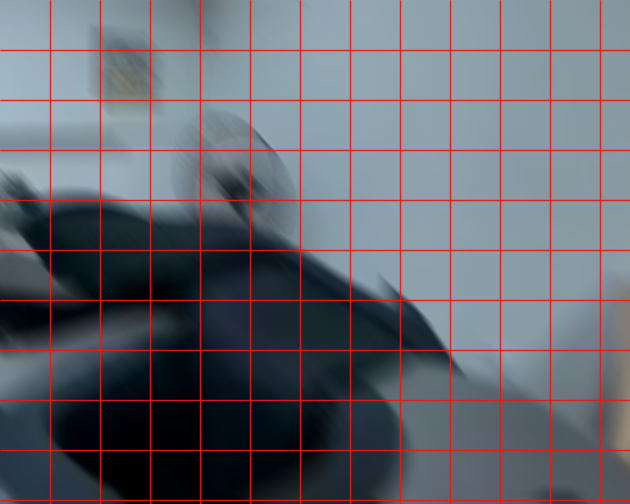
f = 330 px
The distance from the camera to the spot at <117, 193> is 2.08 meters.
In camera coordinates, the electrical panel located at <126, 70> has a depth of 1.85 meters.
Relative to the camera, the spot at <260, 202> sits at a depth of 1.83 meters.
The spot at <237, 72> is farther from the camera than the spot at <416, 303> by 0.47 meters.
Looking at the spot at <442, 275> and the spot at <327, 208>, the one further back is the spot at <327, 208>.
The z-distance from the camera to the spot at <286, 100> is 1.82 meters.
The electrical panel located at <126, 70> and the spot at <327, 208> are 1.77 meters apart.
